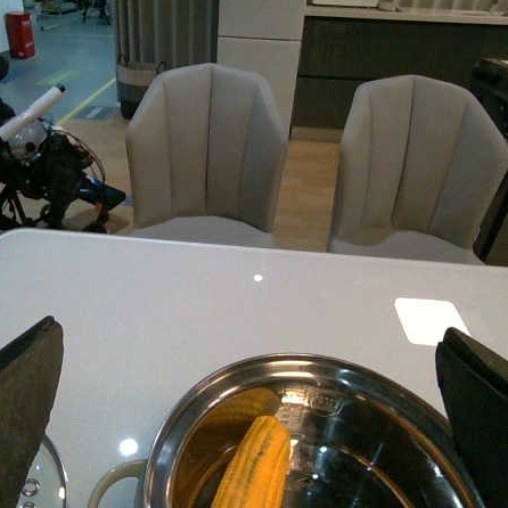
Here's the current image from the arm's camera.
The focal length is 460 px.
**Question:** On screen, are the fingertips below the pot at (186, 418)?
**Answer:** no

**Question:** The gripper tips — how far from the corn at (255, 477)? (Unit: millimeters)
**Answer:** 279 millimeters

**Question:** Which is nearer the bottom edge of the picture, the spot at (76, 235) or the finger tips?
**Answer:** the finger tips

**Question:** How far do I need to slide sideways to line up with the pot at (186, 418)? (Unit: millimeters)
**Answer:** left 24 millimeters

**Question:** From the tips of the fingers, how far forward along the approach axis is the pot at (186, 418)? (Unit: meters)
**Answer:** 0.151 meters

